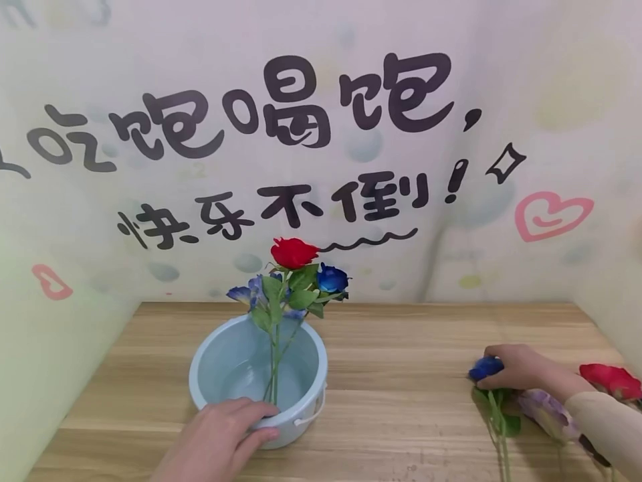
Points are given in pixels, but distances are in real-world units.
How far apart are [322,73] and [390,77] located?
0.088 m

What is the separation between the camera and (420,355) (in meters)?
0.627

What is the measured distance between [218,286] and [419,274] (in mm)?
442

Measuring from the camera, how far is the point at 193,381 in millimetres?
426

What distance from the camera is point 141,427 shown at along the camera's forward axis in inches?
20.21

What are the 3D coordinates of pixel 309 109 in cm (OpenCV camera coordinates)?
(-1.6, -20.3, 44.7)

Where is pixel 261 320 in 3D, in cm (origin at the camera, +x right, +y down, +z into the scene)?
(-9.4, 13.9, 49.8)

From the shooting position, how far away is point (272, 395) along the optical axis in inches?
19.53

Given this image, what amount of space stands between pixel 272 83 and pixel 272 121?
0.184ft

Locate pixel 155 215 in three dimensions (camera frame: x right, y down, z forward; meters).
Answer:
(-0.291, -0.049, 0.547)

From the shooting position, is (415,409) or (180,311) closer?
(415,409)

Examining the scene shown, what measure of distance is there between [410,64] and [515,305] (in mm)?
630

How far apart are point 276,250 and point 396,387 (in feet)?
1.141

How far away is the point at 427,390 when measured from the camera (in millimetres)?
570

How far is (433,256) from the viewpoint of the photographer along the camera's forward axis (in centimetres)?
65.0

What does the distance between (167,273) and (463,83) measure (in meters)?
0.644

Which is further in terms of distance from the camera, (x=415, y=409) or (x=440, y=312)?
(x=440, y=312)

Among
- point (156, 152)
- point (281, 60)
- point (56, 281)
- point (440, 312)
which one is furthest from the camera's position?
point (440, 312)

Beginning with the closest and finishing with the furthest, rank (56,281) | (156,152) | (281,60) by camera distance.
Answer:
(281,60) → (156,152) → (56,281)

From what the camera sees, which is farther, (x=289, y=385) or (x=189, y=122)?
(x=289, y=385)

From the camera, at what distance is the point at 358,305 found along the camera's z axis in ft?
2.457

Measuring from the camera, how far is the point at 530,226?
24.14 inches

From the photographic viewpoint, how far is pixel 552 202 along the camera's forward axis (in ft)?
1.898
